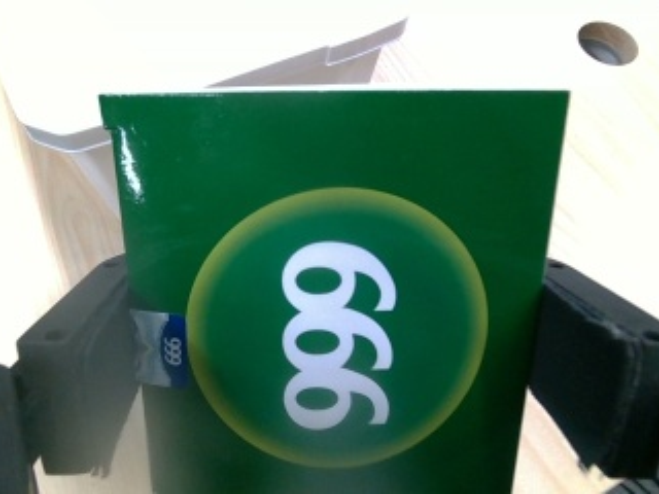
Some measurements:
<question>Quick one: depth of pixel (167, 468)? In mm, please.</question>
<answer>Roughly 86 mm.</answer>
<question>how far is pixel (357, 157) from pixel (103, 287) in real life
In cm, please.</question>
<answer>Around 5.1 cm.</answer>
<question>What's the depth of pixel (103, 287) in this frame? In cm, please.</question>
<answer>I'd say 7.8 cm.</answer>
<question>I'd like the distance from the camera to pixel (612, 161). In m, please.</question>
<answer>Maybe 0.337 m.</answer>
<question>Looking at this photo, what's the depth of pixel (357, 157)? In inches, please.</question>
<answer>Around 2.9 in.</answer>
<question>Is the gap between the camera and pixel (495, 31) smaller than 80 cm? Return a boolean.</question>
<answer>True</answer>
